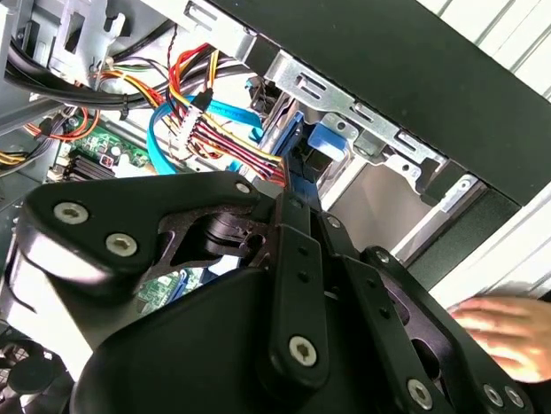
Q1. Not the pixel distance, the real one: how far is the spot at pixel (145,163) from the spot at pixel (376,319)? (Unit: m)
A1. 0.285 metres

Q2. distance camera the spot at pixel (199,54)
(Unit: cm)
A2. 17.1 centimetres

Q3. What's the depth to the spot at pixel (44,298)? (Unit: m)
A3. 0.067 metres

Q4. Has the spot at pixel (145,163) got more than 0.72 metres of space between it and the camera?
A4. No

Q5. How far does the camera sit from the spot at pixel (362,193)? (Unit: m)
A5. 0.295 metres

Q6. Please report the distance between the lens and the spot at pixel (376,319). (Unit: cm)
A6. 8.2 centimetres

